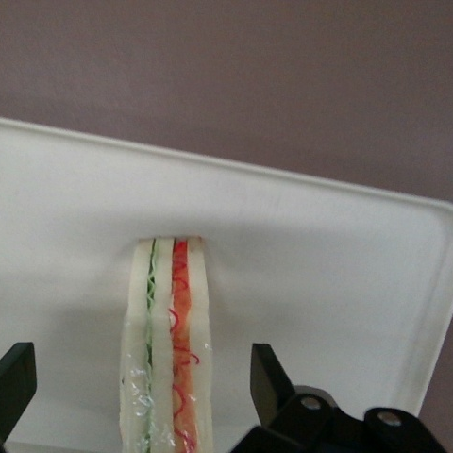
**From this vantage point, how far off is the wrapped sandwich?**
~0.181 metres

